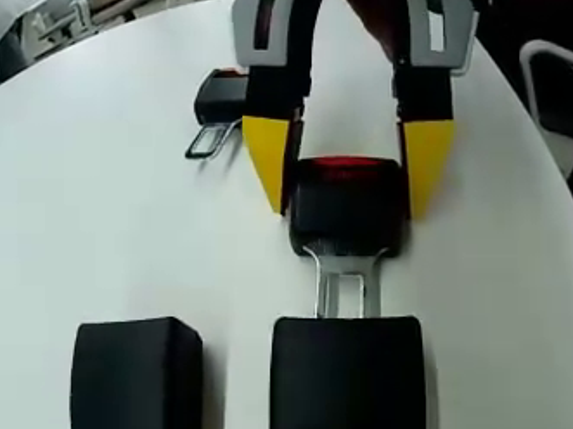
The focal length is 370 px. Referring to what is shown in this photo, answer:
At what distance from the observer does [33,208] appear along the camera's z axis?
0.227m

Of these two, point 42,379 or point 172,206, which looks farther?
point 172,206

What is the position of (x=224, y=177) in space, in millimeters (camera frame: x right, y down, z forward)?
(-35, -22, 206)

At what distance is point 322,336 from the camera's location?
10.7 cm

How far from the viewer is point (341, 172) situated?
0.523 feet

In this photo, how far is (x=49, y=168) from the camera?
0.838 ft

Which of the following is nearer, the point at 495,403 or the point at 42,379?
the point at 495,403

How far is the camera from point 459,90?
0.242 meters

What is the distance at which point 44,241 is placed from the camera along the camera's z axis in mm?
202

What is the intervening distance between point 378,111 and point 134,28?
0.447 metres

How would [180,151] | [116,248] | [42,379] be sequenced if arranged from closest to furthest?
[42,379] → [116,248] → [180,151]

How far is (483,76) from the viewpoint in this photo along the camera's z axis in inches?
10.06

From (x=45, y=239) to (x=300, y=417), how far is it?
0.655 feet

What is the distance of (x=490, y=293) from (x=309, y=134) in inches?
5.42

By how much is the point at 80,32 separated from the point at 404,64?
2.817 m

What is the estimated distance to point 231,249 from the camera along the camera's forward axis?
17.2 centimetres

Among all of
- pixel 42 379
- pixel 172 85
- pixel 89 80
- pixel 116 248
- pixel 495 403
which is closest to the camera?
pixel 495 403

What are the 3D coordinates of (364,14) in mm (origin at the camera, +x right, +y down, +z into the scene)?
(35, -105, 167)

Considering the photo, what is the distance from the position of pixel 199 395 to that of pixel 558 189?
0.215 meters

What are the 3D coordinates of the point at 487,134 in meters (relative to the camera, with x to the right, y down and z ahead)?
(0.124, -0.057, 0.207)

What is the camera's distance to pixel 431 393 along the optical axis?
0.117 m

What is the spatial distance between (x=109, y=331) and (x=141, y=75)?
288 mm

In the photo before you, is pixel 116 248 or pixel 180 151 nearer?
pixel 116 248
